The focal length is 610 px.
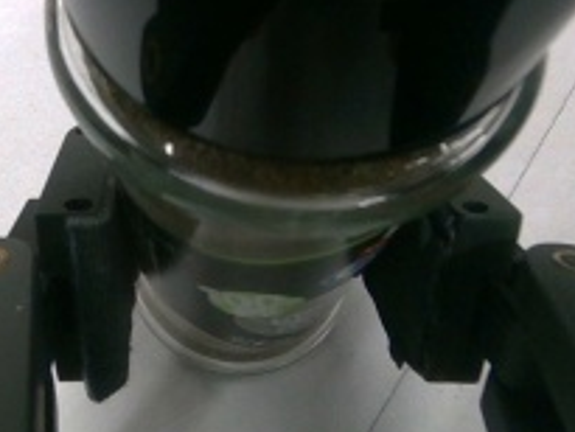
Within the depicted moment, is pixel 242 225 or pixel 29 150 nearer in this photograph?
pixel 242 225

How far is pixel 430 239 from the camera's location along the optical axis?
65mm

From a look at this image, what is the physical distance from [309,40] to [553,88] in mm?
135

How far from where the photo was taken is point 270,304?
7.0 cm

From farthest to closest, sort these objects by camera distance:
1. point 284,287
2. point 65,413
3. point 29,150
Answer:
point 29,150, point 65,413, point 284,287

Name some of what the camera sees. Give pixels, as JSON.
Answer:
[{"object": "small glass jar", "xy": [273, 189]}]

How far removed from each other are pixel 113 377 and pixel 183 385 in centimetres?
4.9

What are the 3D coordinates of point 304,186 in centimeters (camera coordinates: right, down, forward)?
(0.1, -0.2, 4.2)

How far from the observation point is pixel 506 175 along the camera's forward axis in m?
0.139

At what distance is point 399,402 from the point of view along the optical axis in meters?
0.116

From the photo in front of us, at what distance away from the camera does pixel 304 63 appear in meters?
0.033

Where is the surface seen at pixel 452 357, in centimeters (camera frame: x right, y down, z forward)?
(1.7, 1.5, 6.7)

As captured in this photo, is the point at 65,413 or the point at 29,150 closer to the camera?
the point at 65,413

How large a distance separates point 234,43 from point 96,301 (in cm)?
3.7

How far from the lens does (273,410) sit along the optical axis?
0.369 feet

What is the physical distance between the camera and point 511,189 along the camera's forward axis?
138 millimetres

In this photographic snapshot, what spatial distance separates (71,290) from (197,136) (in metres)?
0.028

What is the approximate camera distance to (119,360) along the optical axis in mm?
65
